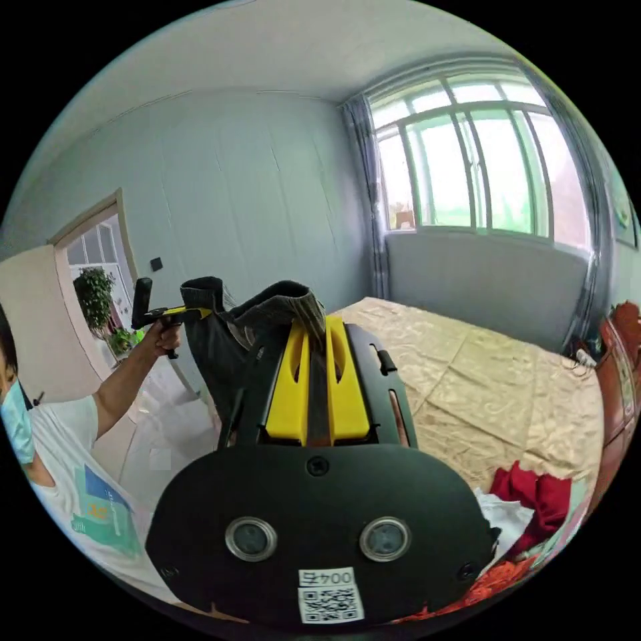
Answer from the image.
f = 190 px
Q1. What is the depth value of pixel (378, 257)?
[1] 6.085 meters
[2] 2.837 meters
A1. [2] 2.837 meters

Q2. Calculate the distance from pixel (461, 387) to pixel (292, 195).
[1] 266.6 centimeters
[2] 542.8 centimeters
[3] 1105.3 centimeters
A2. [1] 266.6 centimeters

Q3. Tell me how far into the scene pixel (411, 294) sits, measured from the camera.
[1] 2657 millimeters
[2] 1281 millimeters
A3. [1] 2657 millimeters

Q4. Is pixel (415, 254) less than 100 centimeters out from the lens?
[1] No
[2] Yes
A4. [1] No

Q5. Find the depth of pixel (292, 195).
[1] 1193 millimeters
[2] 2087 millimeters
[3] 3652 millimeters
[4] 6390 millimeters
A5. [2] 2087 millimeters

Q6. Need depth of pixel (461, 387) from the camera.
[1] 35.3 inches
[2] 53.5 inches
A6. [1] 35.3 inches

